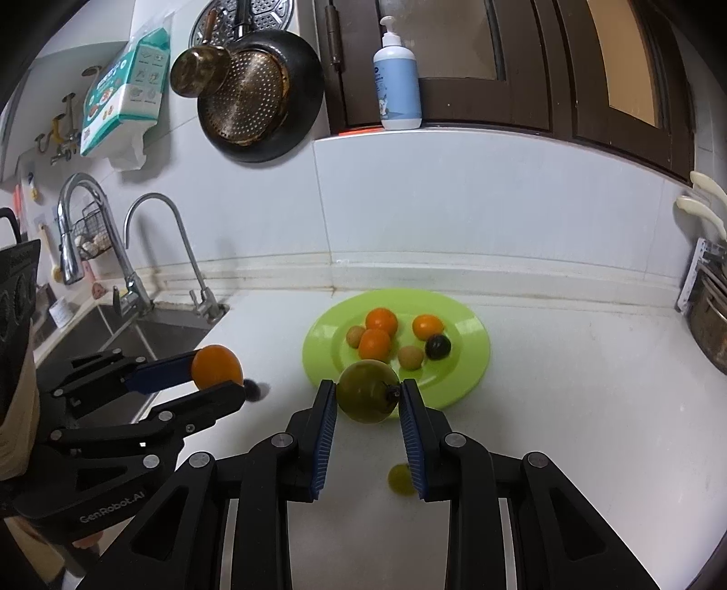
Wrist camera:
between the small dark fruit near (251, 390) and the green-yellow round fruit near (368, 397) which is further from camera small dark fruit
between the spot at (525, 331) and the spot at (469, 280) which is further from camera spot at (469, 280)
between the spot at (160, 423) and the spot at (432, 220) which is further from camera spot at (432, 220)
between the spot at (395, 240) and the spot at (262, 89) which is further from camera spot at (395, 240)
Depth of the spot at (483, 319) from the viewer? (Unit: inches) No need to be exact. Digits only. 14
